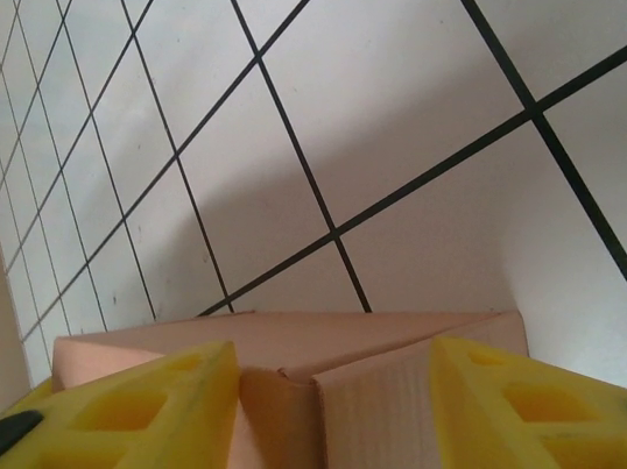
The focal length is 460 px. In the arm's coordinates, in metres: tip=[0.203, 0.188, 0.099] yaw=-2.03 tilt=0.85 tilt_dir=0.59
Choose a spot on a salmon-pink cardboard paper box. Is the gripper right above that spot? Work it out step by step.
Salmon-pink cardboard paper box: at (336, 392)
Spot straight below the gripper: (331, 364)
Gap right in the image ~ 0.005 m
Gap up in the image ~ -0.002 m
Image right, in the arm's axes = (cos(yaw), sin(yaw)) = (cos(-2.03), sin(-2.03)) = (-0.443, -0.896)
Image up, in the arm's axes = (-sin(yaw), cos(yaw)) = (0.896, -0.443)
Move = gap right * image right + gap up * image up = 0.005 * (-0.443, -0.896) + (-0.002) * (0.896, -0.443) = (-0.004, -0.004) m
Goal = tip + move = (0.203, 0.188) + (-0.004, -0.004) = (0.199, 0.184) m
Distance to move = sqrt((-0.004)**2 + (-0.004)**2) = 0.006 m
Lined up (within 0.02 m)? 0.006 < 0.02, so yes
